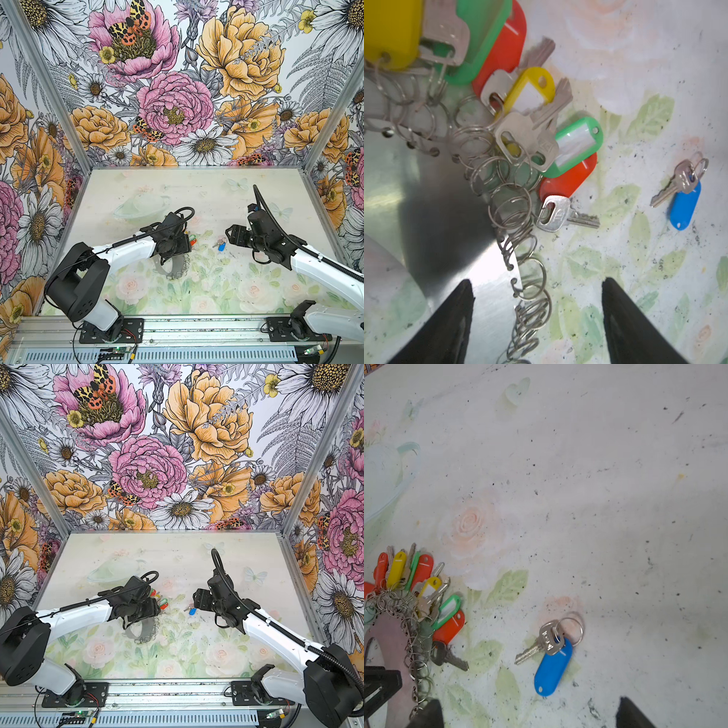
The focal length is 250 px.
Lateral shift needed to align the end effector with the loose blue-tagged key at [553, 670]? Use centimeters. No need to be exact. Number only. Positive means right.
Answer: +2
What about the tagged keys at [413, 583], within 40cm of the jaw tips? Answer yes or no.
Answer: yes
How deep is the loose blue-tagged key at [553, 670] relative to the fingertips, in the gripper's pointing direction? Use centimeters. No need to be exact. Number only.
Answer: 9
